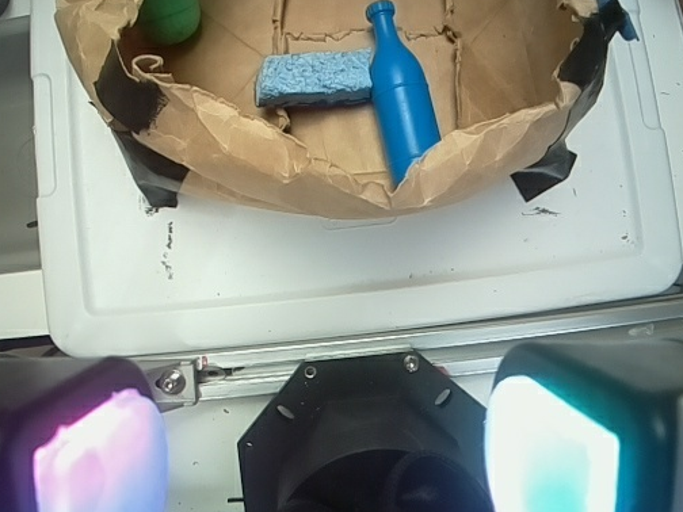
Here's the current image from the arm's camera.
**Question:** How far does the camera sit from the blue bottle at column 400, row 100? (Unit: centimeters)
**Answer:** around 25.5 centimeters

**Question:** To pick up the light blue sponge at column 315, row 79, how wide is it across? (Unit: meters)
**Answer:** around 0.030 meters

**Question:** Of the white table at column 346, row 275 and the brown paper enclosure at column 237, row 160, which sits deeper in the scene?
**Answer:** the white table

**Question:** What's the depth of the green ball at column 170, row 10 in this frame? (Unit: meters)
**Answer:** around 0.263 meters

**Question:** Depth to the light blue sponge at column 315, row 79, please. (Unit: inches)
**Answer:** around 9.9 inches

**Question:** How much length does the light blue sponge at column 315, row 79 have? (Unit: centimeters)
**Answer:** around 6.6 centimeters

